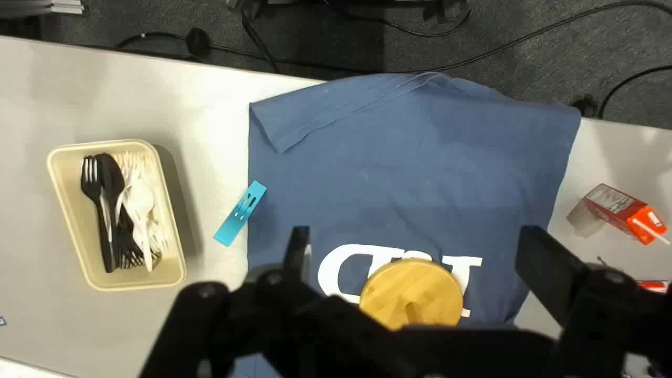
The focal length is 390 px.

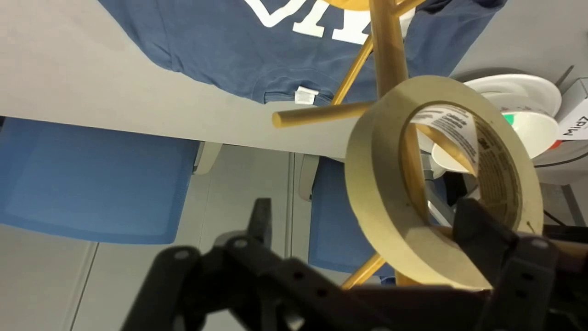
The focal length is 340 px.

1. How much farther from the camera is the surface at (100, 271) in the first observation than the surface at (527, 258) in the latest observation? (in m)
0.484 metres
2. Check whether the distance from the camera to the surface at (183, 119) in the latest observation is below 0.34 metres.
No
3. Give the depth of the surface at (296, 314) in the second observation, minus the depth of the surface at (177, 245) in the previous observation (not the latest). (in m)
-0.472 metres
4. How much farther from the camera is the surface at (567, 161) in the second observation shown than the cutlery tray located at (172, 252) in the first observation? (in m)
0.101 metres
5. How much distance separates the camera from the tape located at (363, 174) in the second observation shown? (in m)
About 0.159 metres
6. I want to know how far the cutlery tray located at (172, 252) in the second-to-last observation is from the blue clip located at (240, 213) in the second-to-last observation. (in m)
About 0.168 metres
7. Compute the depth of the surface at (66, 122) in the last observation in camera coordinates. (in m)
About 0.680 metres
